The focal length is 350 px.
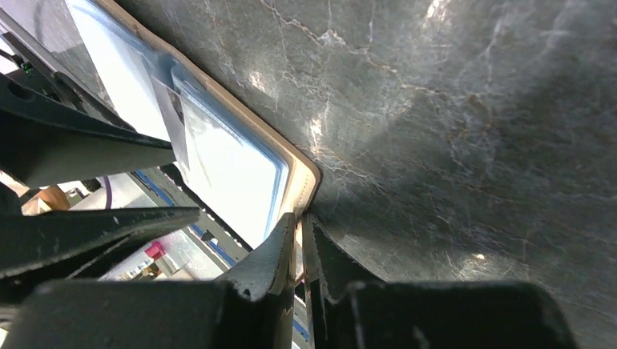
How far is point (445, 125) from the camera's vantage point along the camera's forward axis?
76 mm

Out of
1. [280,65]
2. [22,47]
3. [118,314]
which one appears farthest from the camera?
[22,47]

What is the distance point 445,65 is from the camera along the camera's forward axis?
68 mm

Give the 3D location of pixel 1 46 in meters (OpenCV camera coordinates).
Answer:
(-0.445, -0.186, 0.492)

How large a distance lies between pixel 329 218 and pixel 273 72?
61mm

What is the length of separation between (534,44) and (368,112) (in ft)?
0.131

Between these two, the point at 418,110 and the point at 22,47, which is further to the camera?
the point at 22,47

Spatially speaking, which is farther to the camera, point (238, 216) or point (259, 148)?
point (238, 216)

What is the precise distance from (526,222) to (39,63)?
50.6 centimetres

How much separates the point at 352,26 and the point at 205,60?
0.244ft

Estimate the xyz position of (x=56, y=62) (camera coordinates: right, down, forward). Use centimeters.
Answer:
(-26.2, -11.6, 35.4)

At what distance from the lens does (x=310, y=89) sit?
10.0cm

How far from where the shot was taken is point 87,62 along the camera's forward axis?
26.0 cm

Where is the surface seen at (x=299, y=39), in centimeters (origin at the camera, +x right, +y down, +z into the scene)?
(-0.2, -3.5, 9.1)

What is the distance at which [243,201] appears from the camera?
170 mm

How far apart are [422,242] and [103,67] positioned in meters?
0.199

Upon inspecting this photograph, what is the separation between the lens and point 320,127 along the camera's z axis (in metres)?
0.107

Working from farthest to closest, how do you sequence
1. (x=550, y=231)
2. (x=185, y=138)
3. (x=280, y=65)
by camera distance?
(x=185, y=138) > (x=280, y=65) > (x=550, y=231)

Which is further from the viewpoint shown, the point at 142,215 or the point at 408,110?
the point at 142,215

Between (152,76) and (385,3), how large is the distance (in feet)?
0.403

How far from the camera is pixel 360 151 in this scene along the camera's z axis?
0.330 feet

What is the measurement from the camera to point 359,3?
73 mm

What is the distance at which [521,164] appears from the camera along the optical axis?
0.226 ft
